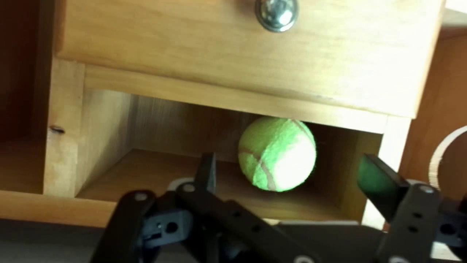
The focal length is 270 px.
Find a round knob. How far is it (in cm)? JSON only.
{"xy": [277, 14], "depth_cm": 12.5}
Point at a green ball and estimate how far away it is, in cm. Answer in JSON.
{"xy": [277, 155], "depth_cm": 20.2}
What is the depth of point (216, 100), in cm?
16.4
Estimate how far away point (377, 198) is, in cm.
13.8
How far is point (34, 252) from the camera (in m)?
0.173
